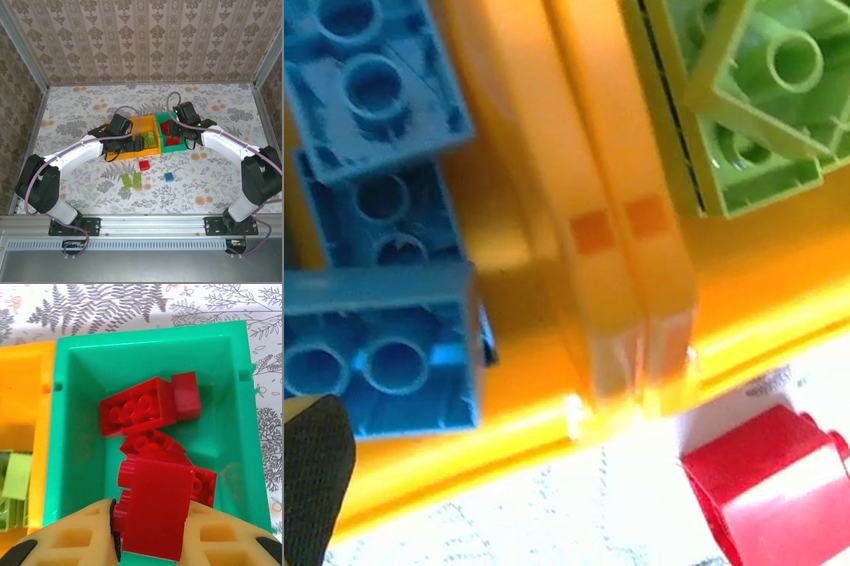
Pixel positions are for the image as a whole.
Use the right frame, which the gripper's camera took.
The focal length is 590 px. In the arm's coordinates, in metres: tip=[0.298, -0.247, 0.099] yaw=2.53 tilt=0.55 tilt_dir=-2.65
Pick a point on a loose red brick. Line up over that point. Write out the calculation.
Loose red brick: pixel (775, 491)
Going straight down, the gripper lands at: (601, 382)
Gap right in the image ≈ 0.056 m
Gap up in the image ≈ -0.043 m
Image right, in the arm's axes = (cos(yaw), sin(yaw)) = (cos(2.53), sin(2.53)) = (-0.819, 0.574)
Image up, in the arm's axes = (-sin(yaw), cos(yaw)) = (-0.574, -0.819)
Move = gap right × image right + gap up × image up = 0.056 × (-0.819, 0.574) + (-0.043) × (-0.574, -0.819) = (-0.021, 0.067) m
Goal = tip + move = (0.298, -0.247) + (-0.021, 0.067) = (0.277, -0.180) m
Distance to move = √((-0.021)² + 0.067²) = 0.070 m
Lined up before moving (within 0.02 m)? 0.070 ≥ 0.02, so no
